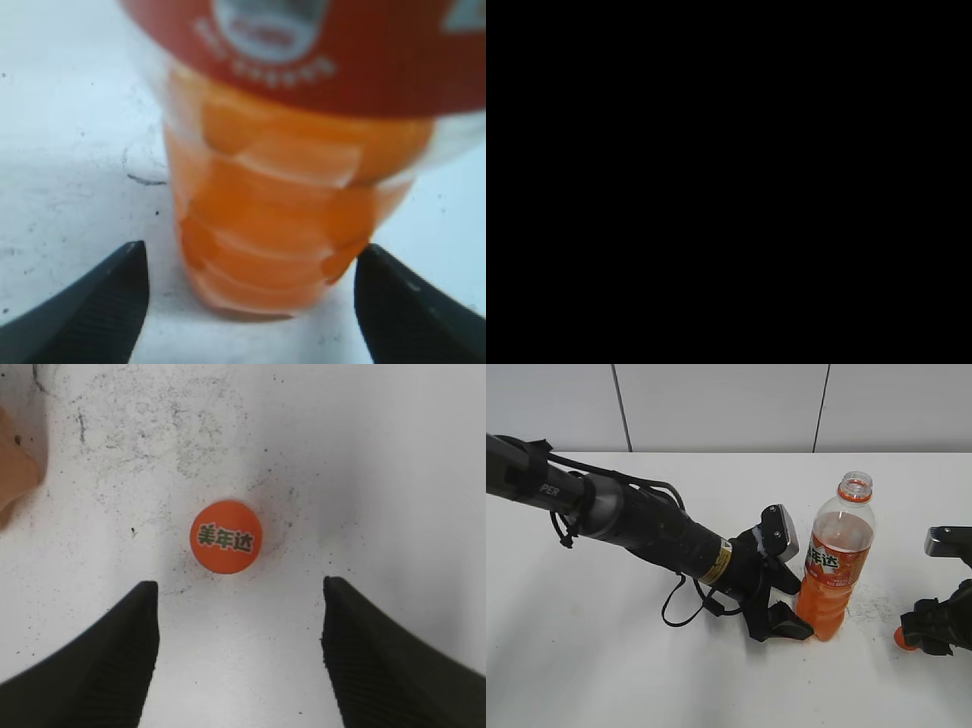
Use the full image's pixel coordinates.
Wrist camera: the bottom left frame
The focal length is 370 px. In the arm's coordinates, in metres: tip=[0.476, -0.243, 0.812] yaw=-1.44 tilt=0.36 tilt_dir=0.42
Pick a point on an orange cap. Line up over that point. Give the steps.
Orange cap: pixel (225, 536)
Where the gripper would land: (248, 585)
Offset right in the picture ≈ -0.008 m
Offset up in the picture ≈ 0.021 m
Picture right, in the arm's axes = (cos(yaw), sin(yaw)) = (cos(-1.44), sin(-1.44)) = (0.130, -0.991)
Picture up, in the arm's axes = (-sin(yaw), cos(yaw)) = (0.991, 0.130)
Move = offset right * picture right + offset up * picture up = -0.008 * (0.130, -0.991) + 0.021 * (0.991, 0.130) = (0.020, 0.011) m
Target = tip + move = (0.476, -0.243) + (0.020, 0.011) = (0.496, -0.232) m
Distance to move = sqrt(0.020^2 + 0.011^2) = 0.023 m
Already lined up (within 0.02 m)? 0.023 >= 0.02, so no
